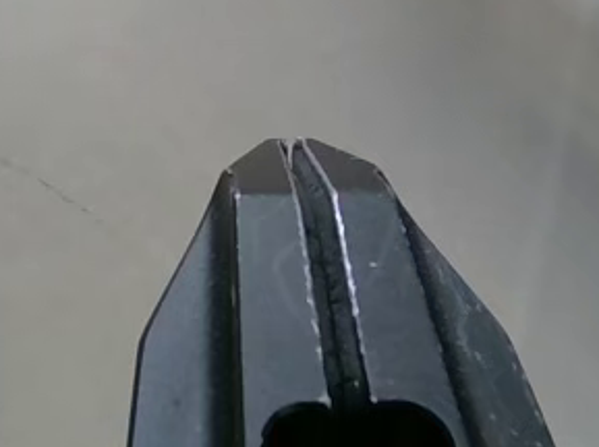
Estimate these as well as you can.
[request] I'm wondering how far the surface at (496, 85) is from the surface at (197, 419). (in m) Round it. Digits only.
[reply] 0.31
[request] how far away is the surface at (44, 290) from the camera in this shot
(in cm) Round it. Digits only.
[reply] 19
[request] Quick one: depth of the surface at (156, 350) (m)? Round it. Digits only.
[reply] 0.07
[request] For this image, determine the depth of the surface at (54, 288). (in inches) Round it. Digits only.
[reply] 8
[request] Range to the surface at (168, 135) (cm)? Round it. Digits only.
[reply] 24
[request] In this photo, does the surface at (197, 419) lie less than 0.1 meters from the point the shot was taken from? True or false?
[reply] True.
